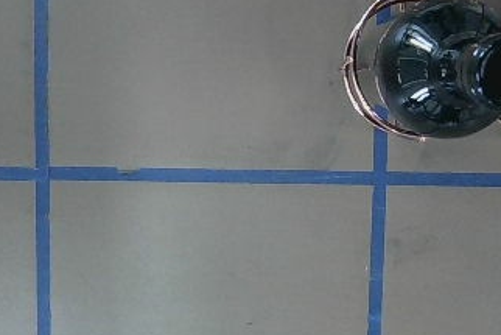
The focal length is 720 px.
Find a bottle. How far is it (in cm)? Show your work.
Location: (445, 69)
Opposite edges: (425, 5), (485, 125)
Span in the image = √((485 − 425)² + (125 − 5)²) = 134 px
Actual span ≈ 6.5 cm
Distance from the camera = focal length × actual span / span in the image = 720 × 6.5 / 134 = 34.9 cm
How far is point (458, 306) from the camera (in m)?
0.525
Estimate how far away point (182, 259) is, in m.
0.522
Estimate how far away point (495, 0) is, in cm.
50.3
